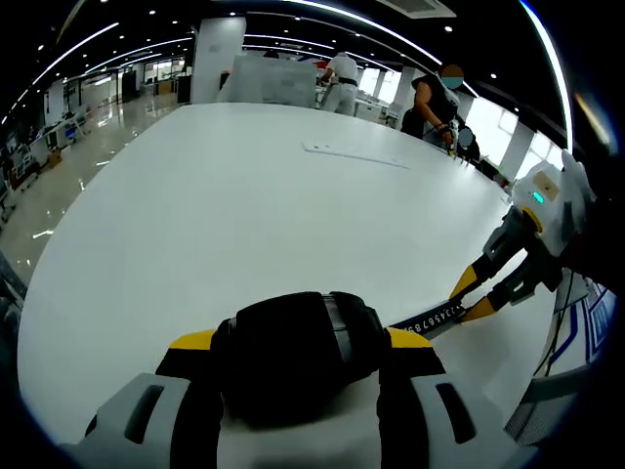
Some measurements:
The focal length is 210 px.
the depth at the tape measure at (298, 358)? 65 millimetres
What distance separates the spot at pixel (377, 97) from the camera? 4768 millimetres
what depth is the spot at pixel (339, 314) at 78 millimetres
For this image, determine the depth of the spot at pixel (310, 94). 909 millimetres
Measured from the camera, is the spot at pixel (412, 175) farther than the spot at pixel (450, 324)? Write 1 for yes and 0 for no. 1
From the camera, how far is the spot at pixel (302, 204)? 273 millimetres
